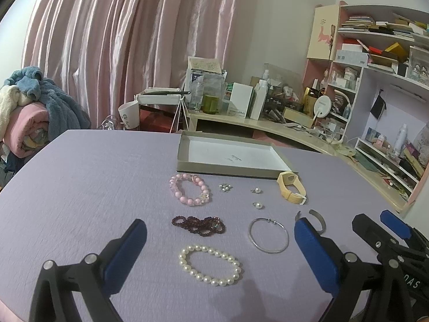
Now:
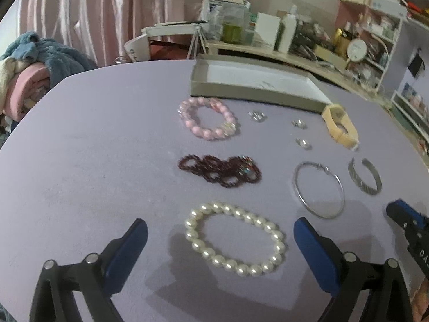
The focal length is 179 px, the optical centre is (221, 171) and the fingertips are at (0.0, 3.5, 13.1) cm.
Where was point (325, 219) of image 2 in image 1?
[271, 254]
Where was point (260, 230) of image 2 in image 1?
[224, 260]
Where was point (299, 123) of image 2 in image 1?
[256, 190]
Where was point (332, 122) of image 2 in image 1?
[283, 185]
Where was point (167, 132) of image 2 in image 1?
[162, 199]
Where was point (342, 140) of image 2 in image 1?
[291, 199]
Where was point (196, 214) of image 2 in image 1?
[185, 251]
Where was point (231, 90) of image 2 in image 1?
[207, 167]
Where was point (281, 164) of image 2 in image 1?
[240, 221]
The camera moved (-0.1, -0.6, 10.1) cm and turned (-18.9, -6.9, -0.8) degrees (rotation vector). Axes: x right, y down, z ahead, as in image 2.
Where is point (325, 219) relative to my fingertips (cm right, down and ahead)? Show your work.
Match in image 1: (271, 254)
Lens distortion: too large to triangulate
Estimated depth ≈ 15.1 cm
Right of the camera ≈ 10.3 cm
Down from the camera ≈ 4.8 cm
Offset = (right, down, depth) - fingertips = (10.3, 4.8, 15.1) - (0.0, 3.5, 13.1) = (10.3, 1.3, 2.0) cm
If I closed now, would that point be between the fingertips? no
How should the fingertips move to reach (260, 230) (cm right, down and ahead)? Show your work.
Match in image 1: (224, 260)
Lens distortion: too large to triangulate
Estimated depth ≈ 13.9 cm
Right of the camera ≈ 3.2 cm
Down from the camera ≈ 4.8 cm
Offset = (right, down, depth) - fingertips = (3.2, 4.8, 13.9) - (0.0, 3.5, 13.1) = (3.2, 1.3, 0.8) cm
If I closed now, would that point be between the fingertips? maybe
